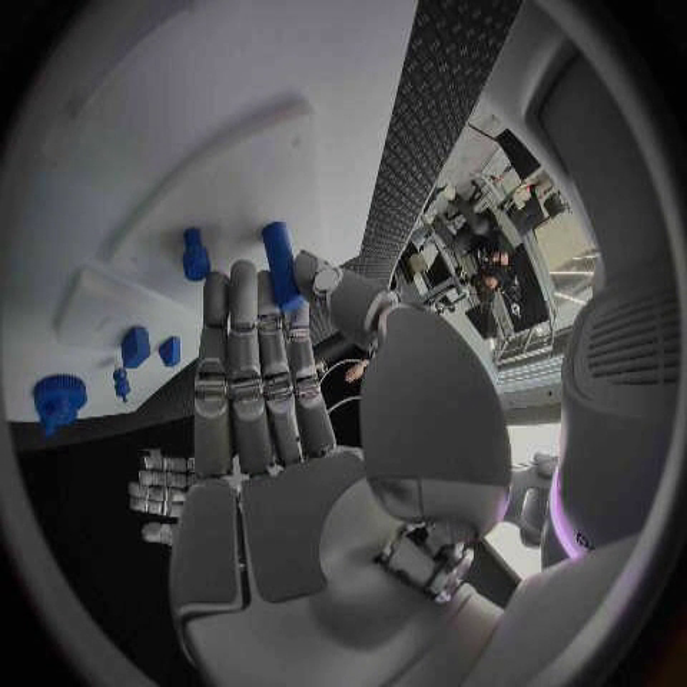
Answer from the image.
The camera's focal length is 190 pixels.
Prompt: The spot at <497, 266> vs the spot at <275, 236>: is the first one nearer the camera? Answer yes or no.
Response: no

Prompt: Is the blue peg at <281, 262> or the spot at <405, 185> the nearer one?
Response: blue peg at <281, 262>

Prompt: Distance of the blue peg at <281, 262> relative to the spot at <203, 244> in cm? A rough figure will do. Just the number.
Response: 5

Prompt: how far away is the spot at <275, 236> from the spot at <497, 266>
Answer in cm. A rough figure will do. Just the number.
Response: 302

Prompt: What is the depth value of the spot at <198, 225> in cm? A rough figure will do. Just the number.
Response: 7

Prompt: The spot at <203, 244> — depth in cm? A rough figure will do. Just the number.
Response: 9

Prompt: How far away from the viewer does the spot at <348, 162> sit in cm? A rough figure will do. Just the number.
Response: 10

